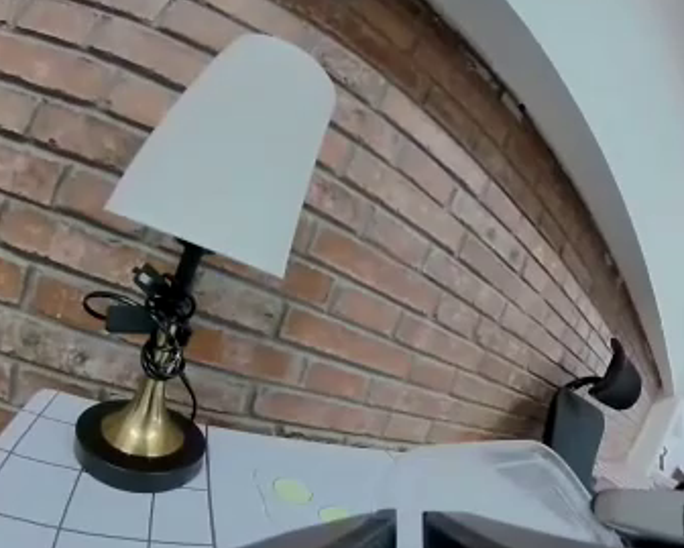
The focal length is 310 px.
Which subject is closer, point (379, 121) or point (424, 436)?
point (379, 121)

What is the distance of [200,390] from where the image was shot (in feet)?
1.25

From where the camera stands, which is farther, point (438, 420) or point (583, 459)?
point (583, 459)

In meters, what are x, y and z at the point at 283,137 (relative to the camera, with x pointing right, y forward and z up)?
(-0.046, 0.247, 0.107)

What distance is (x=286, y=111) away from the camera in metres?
0.24

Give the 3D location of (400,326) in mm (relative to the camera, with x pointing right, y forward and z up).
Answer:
(95, 497, -85)

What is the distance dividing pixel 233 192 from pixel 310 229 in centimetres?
20.9

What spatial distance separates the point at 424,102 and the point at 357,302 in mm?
336

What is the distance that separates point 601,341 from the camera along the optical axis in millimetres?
843

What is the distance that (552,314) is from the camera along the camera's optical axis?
0.68 meters

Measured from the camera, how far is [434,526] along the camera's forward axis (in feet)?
0.23

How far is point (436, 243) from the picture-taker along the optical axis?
512mm

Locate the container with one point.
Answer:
(528,477)

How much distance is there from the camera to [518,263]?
1.974 ft

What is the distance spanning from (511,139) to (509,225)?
0.17 meters

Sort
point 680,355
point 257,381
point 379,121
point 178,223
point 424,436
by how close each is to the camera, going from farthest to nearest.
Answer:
point 680,355 > point 424,436 > point 379,121 > point 257,381 > point 178,223

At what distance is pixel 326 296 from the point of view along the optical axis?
1.456ft

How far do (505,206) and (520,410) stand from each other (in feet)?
1.75
